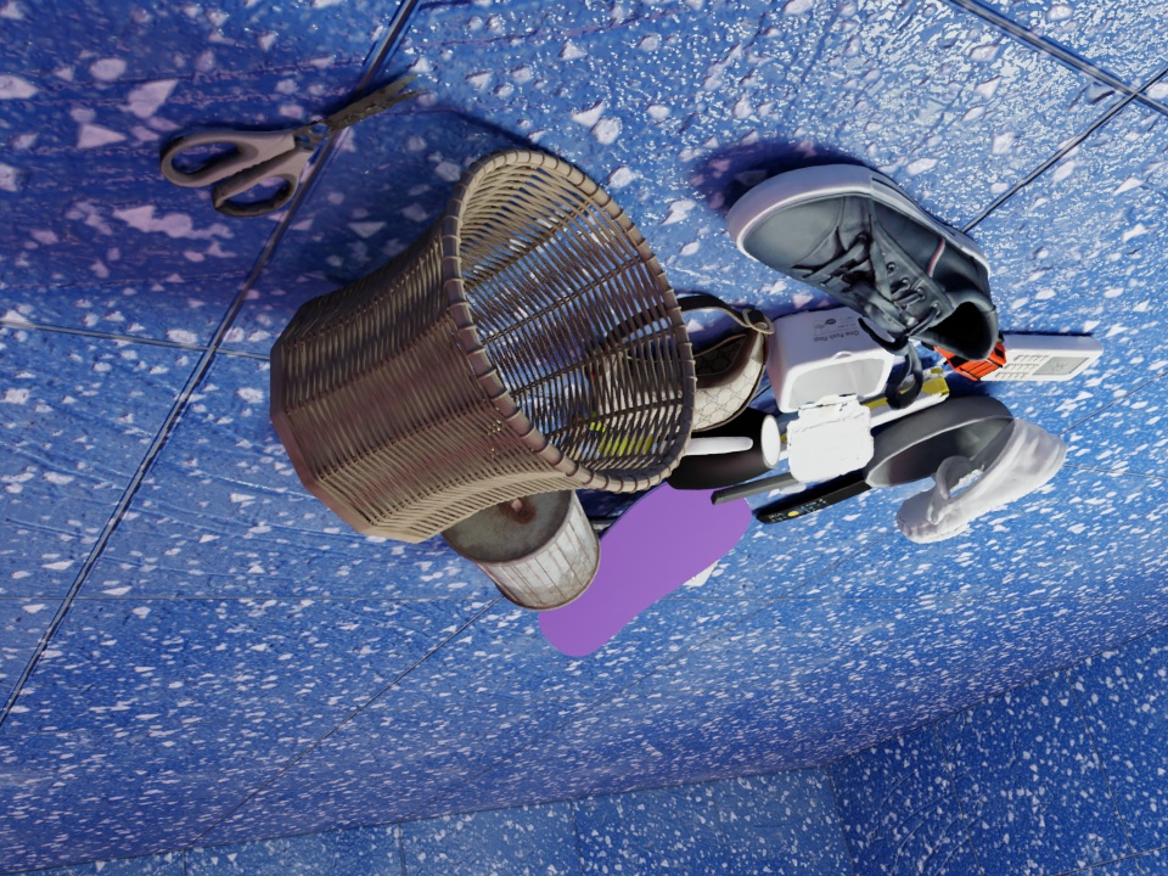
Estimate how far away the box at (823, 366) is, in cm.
104.8
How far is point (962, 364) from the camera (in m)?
1.04
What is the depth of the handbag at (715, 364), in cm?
96.2
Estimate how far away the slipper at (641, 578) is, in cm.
125.7
